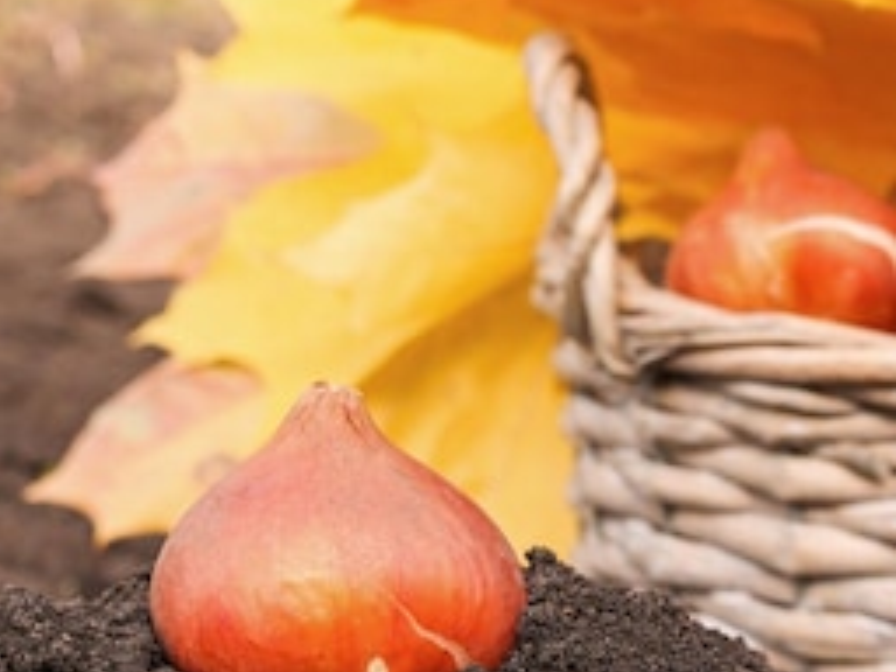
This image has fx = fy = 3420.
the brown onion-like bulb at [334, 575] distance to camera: 356 mm
